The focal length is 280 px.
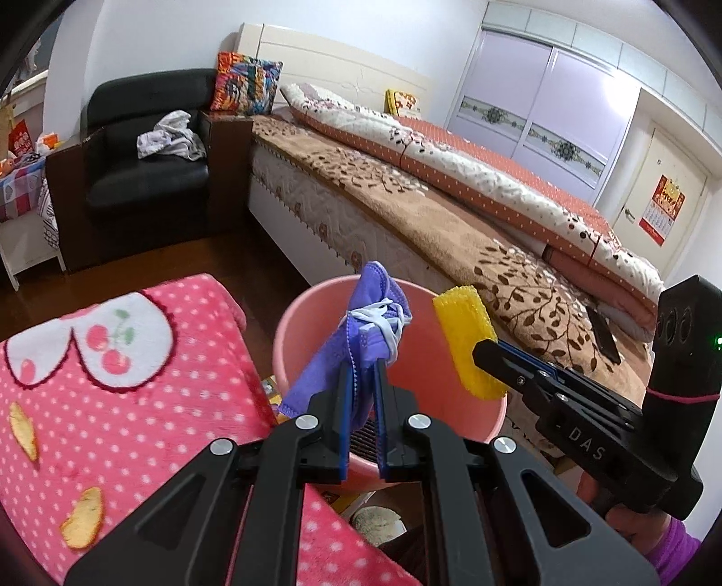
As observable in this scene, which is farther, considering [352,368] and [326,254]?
[326,254]

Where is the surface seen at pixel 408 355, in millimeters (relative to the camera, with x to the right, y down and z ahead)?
(60, 76, 356)

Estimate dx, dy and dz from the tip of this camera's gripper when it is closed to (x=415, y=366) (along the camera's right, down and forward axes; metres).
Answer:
(0.071, 0.056, 0.224)

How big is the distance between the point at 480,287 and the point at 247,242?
40.99 inches

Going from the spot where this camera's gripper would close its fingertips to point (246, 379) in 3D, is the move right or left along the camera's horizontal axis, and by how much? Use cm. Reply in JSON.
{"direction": "left", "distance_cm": 10.1}

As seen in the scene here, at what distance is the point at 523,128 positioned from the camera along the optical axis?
1.964m

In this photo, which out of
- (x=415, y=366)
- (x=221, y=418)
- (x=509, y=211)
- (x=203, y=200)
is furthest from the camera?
(x=203, y=200)

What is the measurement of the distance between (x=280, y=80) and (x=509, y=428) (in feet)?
6.263

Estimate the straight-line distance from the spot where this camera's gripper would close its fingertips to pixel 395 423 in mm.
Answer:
52

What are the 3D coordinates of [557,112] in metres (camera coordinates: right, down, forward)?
(1.796, -1.695, 1.630)

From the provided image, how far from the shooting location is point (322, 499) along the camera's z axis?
0.158 metres

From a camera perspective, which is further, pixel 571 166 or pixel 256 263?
pixel 571 166

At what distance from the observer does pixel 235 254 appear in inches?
42.71

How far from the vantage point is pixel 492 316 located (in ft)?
1.449

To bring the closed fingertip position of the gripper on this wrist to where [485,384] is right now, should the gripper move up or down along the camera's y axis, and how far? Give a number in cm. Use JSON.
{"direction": "down", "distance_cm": 2.3}

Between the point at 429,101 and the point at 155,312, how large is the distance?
109.56 inches

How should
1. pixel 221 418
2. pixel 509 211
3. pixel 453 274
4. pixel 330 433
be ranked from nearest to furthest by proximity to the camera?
pixel 330 433 < pixel 221 418 < pixel 453 274 < pixel 509 211

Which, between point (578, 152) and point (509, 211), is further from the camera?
point (578, 152)

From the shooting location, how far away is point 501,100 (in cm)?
199.8

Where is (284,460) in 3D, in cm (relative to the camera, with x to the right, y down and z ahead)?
(-2.0, 4.3, 6.2)

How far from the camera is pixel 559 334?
15.17 inches

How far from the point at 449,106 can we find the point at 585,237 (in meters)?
2.693

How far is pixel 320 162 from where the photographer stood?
737 mm

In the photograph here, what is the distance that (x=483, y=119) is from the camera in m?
2.233

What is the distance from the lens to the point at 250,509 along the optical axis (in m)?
0.043

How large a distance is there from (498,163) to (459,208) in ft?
2.797

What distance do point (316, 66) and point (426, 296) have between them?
180.0cm
